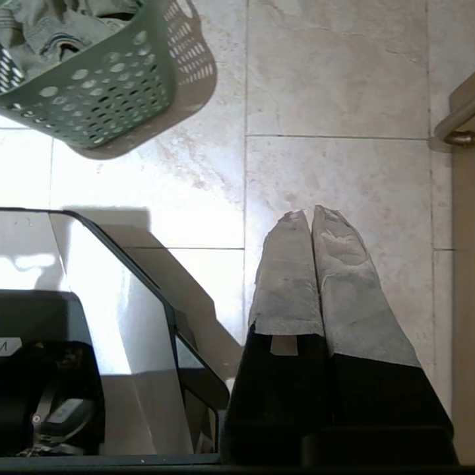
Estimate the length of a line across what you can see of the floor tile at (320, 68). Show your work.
Actual size ≈ 32.0 cm
Opposite edges: (249, 68), (426, 68)
Apparent size = 426 − 249 = 177 px
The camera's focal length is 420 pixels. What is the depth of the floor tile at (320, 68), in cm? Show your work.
Depth = focal length × actual size / apparent size = 420 × 32.0 / 177 = 75.9 cm
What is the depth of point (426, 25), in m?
0.764
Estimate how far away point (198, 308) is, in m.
0.722
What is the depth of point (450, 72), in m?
0.761
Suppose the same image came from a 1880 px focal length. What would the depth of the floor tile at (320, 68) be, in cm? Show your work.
Depth = focal length × actual size / apparent size = 1880 × 32.0 / 177 = 339.9 cm
